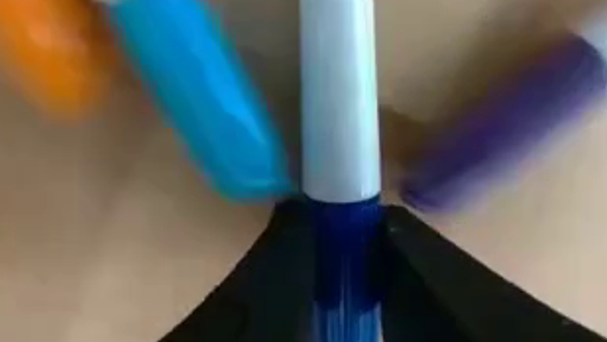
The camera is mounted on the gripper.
camera distance difference point (586, 120) vs point (171, 122): 22 mm
point (293, 236) range from camera: 92 mm
distance from camera to point (348, 331): 104 mm
estimated depth of point (537, 162): 116 mm
